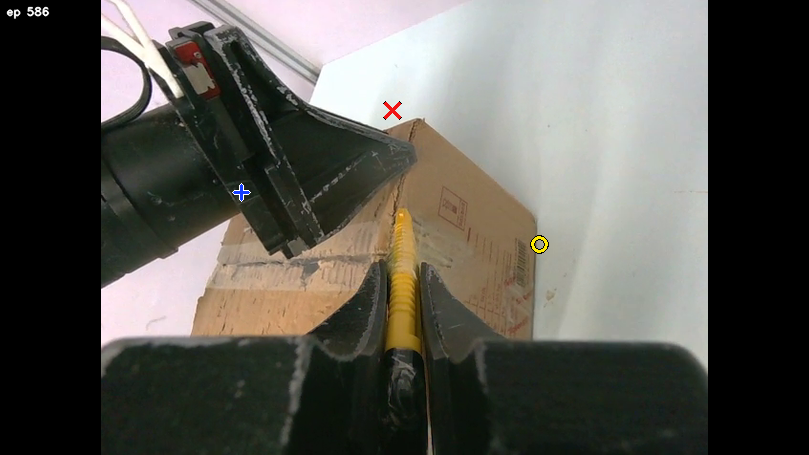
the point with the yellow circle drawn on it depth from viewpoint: 36 centimetres.
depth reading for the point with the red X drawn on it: 61 centimetres.
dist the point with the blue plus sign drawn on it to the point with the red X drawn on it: 49 centimetres.
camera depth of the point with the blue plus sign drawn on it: 15 centimetres.
